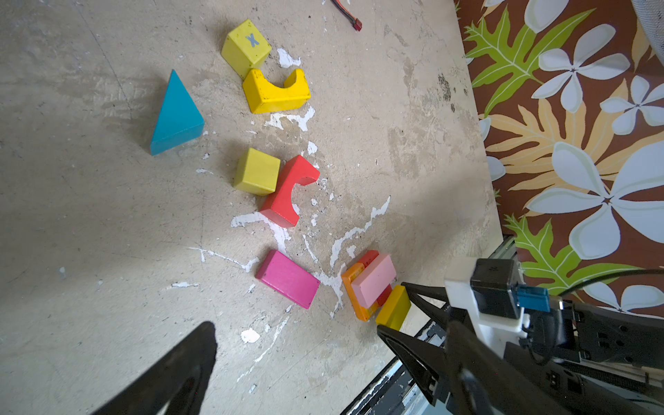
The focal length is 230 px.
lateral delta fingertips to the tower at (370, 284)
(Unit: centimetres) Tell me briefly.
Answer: Roughly 4.8 cm to the right for the tower at (370, 284).
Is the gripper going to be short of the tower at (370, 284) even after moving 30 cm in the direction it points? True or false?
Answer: False
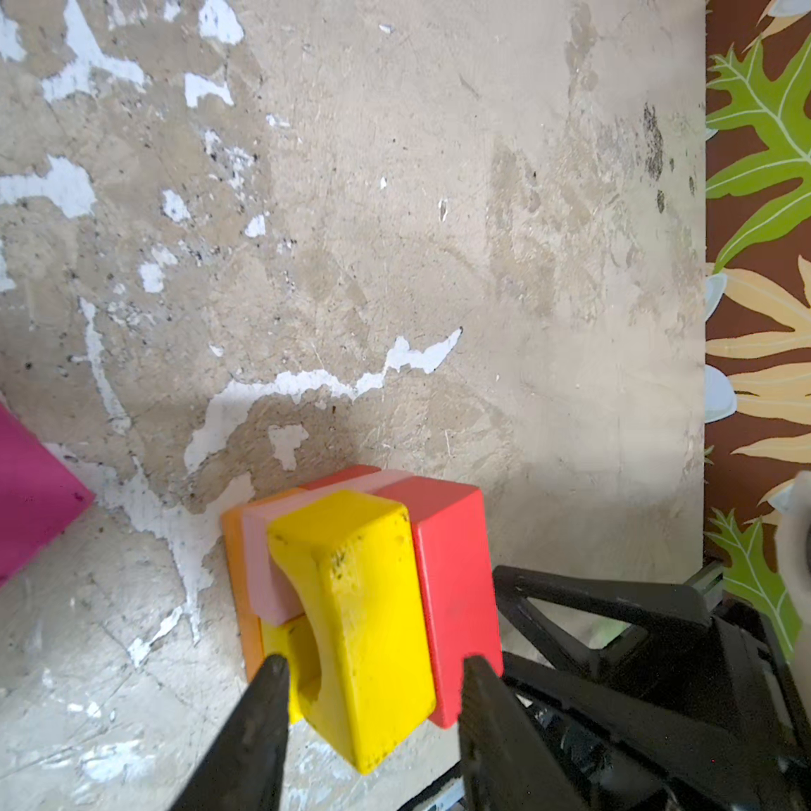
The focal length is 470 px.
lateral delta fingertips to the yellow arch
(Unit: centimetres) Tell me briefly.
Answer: Roughly 0.4 cm to the left for the yellow arch.
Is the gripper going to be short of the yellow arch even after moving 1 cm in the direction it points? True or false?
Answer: True
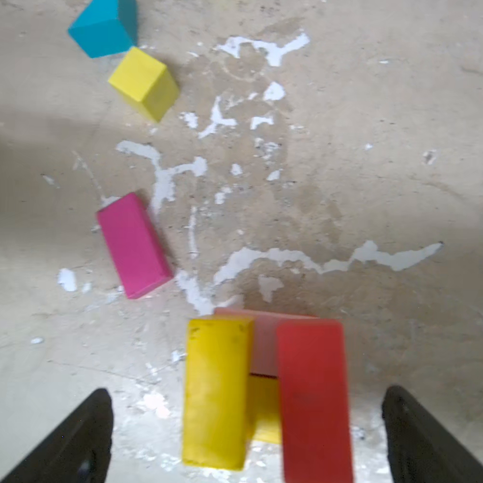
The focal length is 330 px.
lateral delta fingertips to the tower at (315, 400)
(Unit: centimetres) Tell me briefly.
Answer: Roughly 3.0 cm to the right for the tower at (315, 400).
